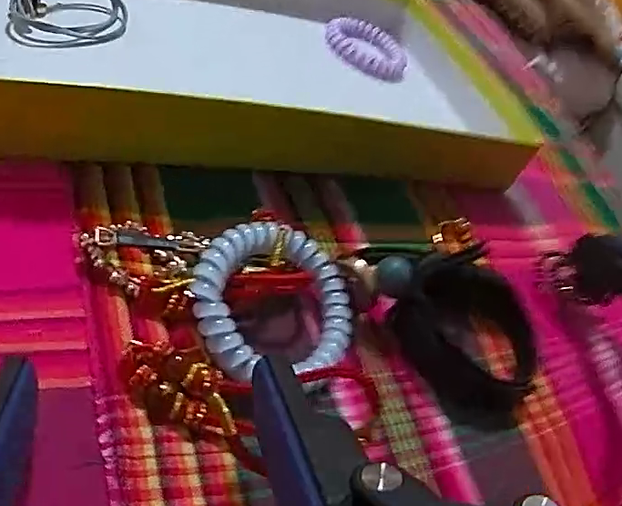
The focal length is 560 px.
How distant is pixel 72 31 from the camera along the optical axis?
0.704 feet

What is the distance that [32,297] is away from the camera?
139 millimetres

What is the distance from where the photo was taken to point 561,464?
0.620 feet

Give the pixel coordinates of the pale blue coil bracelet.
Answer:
(274, 298)

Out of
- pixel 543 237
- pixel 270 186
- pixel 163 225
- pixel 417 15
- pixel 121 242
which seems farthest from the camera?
pixel 417 15

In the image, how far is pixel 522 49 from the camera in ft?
2.67

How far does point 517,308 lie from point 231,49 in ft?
0.57

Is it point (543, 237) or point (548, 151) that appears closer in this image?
point (543, 237)

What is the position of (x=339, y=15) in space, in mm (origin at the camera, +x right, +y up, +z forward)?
(24, 147, 332)

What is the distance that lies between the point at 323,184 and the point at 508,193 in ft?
0.41

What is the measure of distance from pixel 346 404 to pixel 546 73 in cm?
84.1

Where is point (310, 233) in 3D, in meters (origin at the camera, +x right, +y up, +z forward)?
(0.000, 0.007, 0.204)

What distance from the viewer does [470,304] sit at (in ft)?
0.70

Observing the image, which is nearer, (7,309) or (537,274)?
(7,309)

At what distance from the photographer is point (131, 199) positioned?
0.578ft

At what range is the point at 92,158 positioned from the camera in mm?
175

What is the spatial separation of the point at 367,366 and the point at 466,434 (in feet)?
0.14

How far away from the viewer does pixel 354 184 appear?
0.23m
